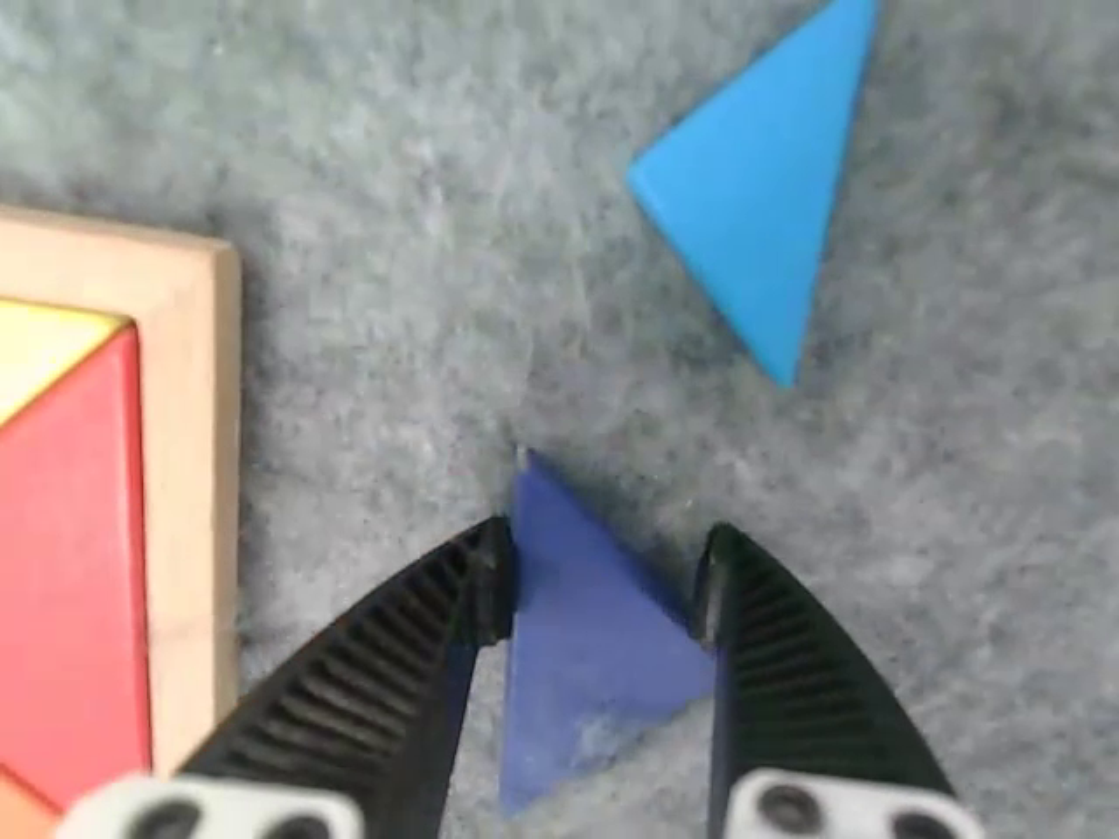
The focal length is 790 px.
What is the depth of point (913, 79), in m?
0.095
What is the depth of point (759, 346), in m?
0.099
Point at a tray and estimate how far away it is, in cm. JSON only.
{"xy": [189, 492], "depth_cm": 10.9}
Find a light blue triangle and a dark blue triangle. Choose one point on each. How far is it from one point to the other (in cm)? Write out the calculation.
Light blue triangle: at (761, 194), depth ~ 9.3 cm
Dark blue triangle: at (586, 656), depth ~ 11.8 cm
Gap in the image plane ~ 6.5 cm
Depth gap = 11.8 - 9.3 = 2.5 cm
Distance = sqrt(gap in the image plane**2 + depth gap**2) = sqrt(6.5**2 + 2.5**2) = 7.0 cm
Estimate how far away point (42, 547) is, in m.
0.111
